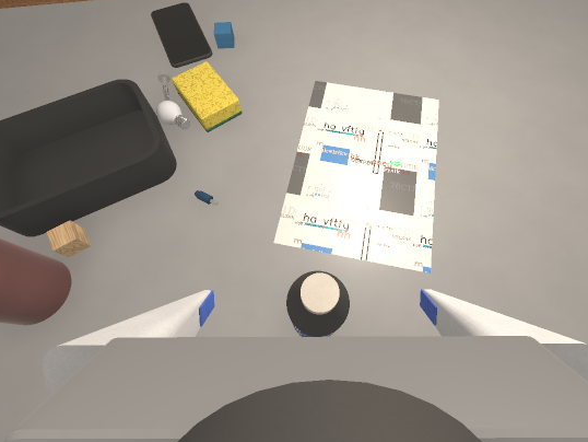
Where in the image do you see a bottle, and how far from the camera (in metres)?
[317, 301], 0.249 metres

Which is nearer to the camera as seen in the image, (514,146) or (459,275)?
(459,275)

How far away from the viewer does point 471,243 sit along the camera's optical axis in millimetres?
431

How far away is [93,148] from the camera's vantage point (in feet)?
1.670

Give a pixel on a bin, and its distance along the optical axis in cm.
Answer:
(68, 156), 50.4 cm

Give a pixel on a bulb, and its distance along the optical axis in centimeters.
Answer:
(172, 115), 49.6 centimeters

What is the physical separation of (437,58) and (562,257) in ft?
1.249

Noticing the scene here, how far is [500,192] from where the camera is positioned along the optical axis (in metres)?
0.458

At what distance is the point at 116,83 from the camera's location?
480 millimetres

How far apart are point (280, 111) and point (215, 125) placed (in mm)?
105

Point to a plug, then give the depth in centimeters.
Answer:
(204,197), 45.9 centimeters

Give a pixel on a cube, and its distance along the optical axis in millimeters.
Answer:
(68, 239), 425 millimeters

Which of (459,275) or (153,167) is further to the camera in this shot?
(153,167)

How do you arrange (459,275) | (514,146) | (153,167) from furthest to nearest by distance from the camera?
(514,146)
(153,167)
(459,275)

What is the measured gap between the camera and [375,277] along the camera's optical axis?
419mm

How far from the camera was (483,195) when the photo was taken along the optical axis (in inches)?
17.99

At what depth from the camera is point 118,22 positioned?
62.1cm

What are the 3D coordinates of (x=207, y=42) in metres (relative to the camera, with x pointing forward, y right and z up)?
(0.583, -0.155, 0.321)

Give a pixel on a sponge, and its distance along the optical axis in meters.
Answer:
(207,96), 0.501 meters

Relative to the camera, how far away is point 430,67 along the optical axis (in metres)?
0.553

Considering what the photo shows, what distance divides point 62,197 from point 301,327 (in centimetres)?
34.5

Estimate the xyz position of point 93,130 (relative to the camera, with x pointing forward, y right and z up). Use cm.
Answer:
(52.2, -31.2, 14.1)

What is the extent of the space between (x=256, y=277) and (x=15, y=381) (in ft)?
0.955
